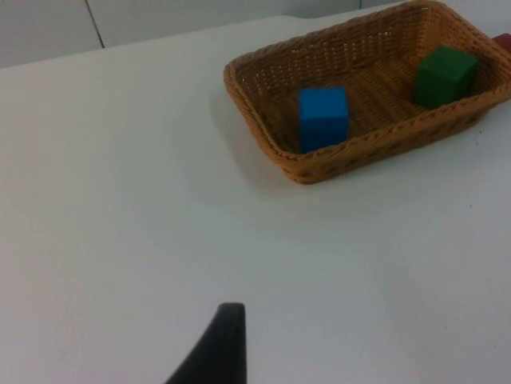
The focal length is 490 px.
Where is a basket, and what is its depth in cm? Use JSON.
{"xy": [318, 164], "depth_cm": 46.5}
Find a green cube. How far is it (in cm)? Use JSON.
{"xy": [445, 75], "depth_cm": 52.3}
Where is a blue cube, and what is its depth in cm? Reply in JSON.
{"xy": [323, 117], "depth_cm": 49.9}
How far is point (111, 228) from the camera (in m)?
0.507
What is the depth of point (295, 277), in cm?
45.3
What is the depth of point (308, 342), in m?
0.412
